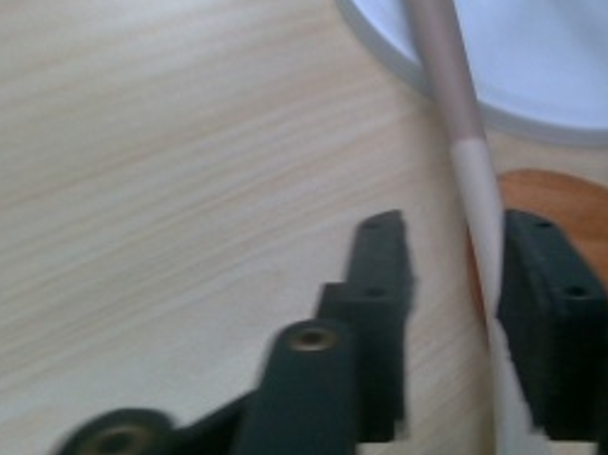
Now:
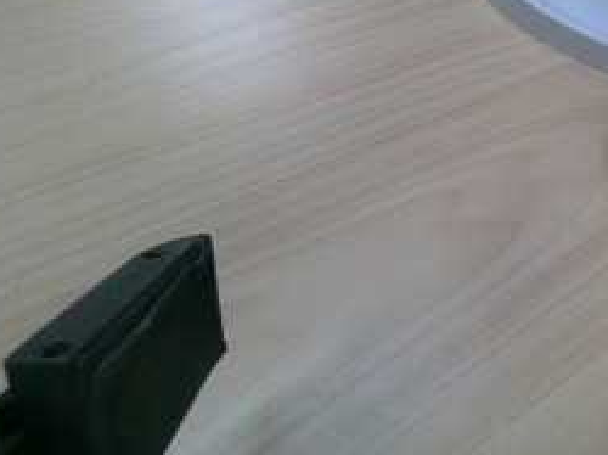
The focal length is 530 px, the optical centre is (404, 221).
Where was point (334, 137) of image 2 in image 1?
[147, 208]
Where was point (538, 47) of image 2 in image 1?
[397, 88]
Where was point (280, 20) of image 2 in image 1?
[100, 52]
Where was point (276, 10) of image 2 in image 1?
[95, 39]
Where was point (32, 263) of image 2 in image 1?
out of view
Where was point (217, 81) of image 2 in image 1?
[12, 136]
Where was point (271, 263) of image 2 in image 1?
[55, 373]
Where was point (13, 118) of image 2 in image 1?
out of view
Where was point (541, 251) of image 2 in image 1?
hidden
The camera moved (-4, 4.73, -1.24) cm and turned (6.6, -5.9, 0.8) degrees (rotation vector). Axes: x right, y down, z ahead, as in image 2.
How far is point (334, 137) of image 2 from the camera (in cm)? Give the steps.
Match in image 1: (147, 208)
Lens distortion: small
Without the rotation = (147, 208) rotated by (-6.6, 5.9, -0.8) degrees = (211, 272)
Parallax in y = 272 - 137 = 135 px
Pixels from centre = 272 - 221 = 51 px
Depth = (focal length * move down - pixels from centre * move ahead) / parallax = (530 * 4.73 - 51 * (-1.24)) / 135 = (2506.9 - (-63.24)) / 135 = 2570.14 / 135 = 19.0 cm
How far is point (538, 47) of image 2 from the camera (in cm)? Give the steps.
Match in image 1: (397, 88)
Lens distortion: small
Without the rotation = (397, 88) rotated by (-6.6, 5.9, -0.8) degrees = (450, 151)
Parallax in y = 151 - 47 = 104 px
Pixels from centre = 151 - 221 = -70 px
Depth = (focal length * move down - pixels from centre * move ahead) / parallax = (530 * 4.73 - (-70) * (-1.24)) / 104 = (2506.9 - 86.8) / 104 = 2420.1 / 104 = 23.3 cm
